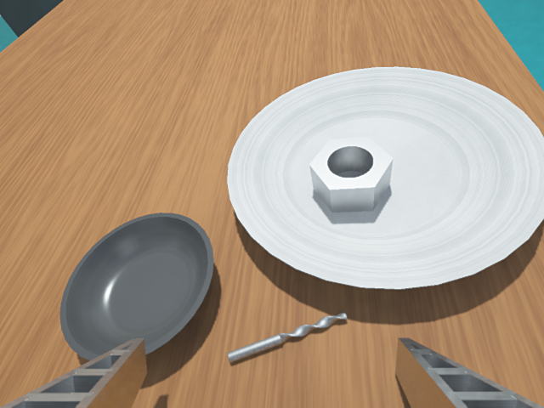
the bowl near column 137, row 285 from gripper fingertips - 91 mm.
the nut near column 351, row 160 from gripper fingertips - 117 mm.
the drill bit near column 281, row 337 from gripper fingertips - 18 mm.
the plate near column 433, row 192 from gripper fingertips - 121 mm.
the surface at column 194, row 256 from gripper fingertips - 73 mm.
the surface at column 241, row 65 from gripper fingertips - 274 mm.
the surface at column 280, row 230 forward distance from tips along the approach axis - 48 mm.
fingertip line-up move for the surface at column 280, row 230 - Right 5 mm; up 38 mm.
